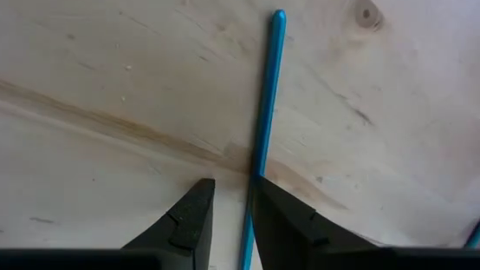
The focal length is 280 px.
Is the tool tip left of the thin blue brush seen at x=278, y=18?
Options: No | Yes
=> Yes
